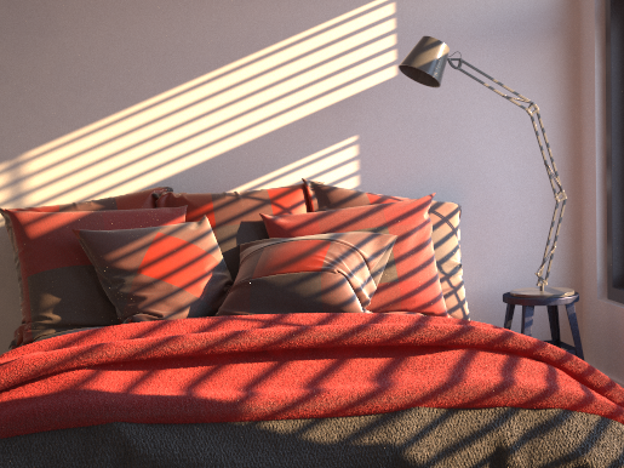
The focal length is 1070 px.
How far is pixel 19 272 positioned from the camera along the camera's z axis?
4542mm

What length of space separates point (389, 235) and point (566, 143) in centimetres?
129

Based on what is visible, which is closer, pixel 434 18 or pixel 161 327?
pixel 161 327

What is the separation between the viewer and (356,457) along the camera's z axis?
9.02 ft

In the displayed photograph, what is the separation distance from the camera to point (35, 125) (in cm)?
487

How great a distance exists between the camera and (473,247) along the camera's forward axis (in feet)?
16.9

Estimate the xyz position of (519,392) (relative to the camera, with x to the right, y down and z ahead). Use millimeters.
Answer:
(562, 430, 2901)

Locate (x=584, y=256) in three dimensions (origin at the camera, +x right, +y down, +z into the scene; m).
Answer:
(1.31, 0.11, 5.18)

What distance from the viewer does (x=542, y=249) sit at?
204 inches

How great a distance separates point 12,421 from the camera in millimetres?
2759

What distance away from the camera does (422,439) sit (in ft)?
9.19

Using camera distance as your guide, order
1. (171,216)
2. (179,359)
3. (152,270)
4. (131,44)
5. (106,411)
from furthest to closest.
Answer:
(131,44)
(171,216)
(152,270)
(179,359)
(106,411)

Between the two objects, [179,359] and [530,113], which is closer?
[179,359]

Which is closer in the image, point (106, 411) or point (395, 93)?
point (106, 411)

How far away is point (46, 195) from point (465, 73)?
1.95 metres

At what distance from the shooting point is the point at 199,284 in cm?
416

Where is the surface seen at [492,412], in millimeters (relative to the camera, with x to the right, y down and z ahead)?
(488, 484, 2886)

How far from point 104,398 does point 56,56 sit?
2.46m

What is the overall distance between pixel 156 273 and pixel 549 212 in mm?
2046

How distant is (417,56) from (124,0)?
138 cm

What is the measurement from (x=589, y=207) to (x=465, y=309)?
0.90m

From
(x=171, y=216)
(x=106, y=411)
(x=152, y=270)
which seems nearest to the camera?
(x=106, y=411)

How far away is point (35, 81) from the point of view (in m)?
4.86
